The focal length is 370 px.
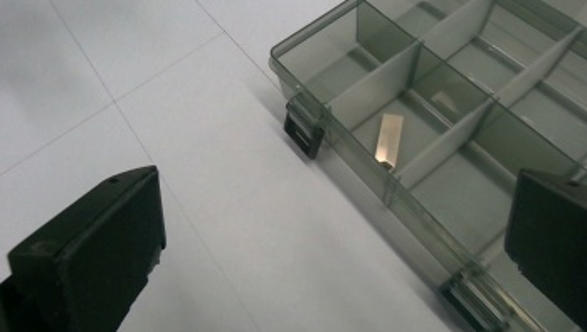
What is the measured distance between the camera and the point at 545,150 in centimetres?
16.2

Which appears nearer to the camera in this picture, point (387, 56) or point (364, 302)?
point (364, 302)

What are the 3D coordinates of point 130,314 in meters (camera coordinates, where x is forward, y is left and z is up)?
(0.192, 0.085, -0.077)

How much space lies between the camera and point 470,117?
166mm

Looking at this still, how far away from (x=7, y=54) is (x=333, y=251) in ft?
0.958

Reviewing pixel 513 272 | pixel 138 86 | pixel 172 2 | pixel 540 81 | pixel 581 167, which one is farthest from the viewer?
pixel 172 2

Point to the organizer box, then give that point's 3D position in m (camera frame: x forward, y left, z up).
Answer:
(481, 120), at (0.181, -0.094, 0.023)

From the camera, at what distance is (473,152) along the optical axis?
201 mm

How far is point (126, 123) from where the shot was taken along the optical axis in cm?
24.3

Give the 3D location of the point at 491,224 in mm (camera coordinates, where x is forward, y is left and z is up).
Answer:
(185, -102, -30)

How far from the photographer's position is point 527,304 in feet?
0.555

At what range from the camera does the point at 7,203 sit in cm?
23.1

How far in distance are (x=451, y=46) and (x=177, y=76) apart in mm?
181

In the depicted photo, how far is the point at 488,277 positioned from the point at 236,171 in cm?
14.1

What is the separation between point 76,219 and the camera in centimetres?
6.8

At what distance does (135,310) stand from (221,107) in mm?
128

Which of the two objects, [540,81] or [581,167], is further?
[540,81]

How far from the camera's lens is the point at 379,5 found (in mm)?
233
